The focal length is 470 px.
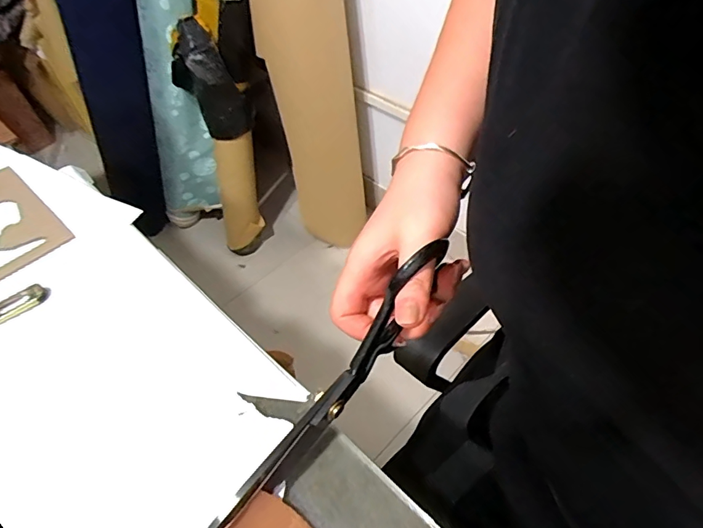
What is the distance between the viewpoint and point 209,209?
1519 mm

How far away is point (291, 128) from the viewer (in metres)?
1.226

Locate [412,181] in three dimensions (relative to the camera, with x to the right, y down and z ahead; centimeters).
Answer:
(4.2, -5.6, 31.3)

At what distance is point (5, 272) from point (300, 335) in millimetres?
821

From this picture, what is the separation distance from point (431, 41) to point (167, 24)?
62.2 centimetres

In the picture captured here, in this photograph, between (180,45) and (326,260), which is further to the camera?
(326,260)

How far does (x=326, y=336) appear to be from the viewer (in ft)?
4.015

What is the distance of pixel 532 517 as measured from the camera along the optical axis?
0.335 metres

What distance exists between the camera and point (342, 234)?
56.42 inches

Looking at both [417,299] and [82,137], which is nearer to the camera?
[417,299]

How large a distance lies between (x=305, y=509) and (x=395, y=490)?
56 millimetres

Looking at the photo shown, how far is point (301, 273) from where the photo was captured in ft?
4.563

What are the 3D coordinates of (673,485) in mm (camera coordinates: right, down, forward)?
(173, 118, 235)

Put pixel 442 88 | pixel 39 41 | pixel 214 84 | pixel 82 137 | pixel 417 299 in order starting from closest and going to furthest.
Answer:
pixel 417 299 → pixel 442 88 → pixel 214 84 → pixel 39 41 → pixel 82 137

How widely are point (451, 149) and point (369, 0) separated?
878mm

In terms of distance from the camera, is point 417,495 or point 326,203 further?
point 326,203

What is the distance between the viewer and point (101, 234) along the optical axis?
1.550 feet

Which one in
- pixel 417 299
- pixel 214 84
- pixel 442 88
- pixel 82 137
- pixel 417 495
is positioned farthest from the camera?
pixel 82 137

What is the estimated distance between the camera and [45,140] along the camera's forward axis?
2155 millimetres

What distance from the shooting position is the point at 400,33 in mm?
1127

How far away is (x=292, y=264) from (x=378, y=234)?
1.129 metres

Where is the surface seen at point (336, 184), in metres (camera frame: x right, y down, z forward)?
(-0.038, -0.231, 1.355)

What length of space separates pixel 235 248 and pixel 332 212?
0.999 feet
